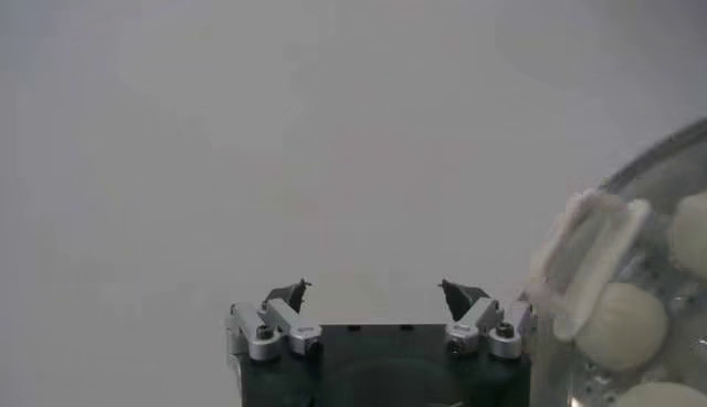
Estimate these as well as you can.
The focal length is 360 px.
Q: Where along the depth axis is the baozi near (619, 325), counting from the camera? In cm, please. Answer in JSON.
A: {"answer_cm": 29.4}
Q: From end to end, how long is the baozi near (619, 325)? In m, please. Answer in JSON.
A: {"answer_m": 0.075}
